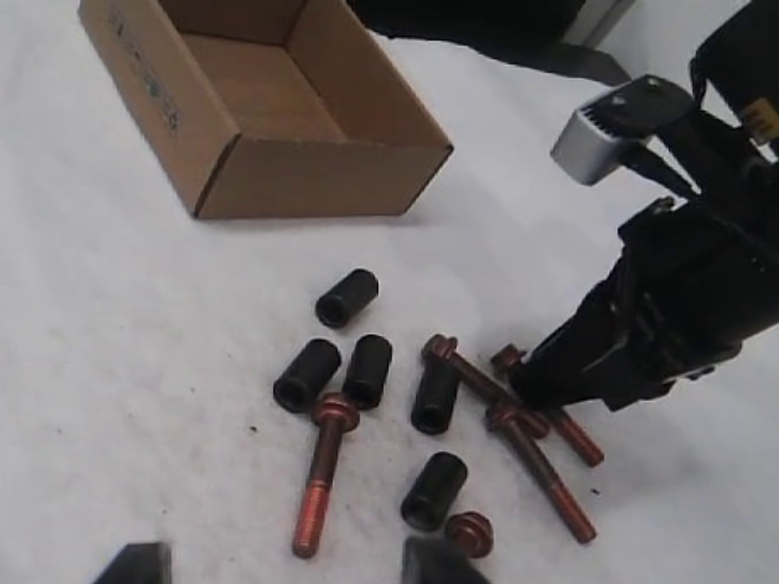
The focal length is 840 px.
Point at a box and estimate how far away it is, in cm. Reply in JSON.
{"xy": [321, 179], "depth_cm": 41.0}
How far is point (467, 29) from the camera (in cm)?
69.0
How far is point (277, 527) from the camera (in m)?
0.302
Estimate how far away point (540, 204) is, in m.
0.554
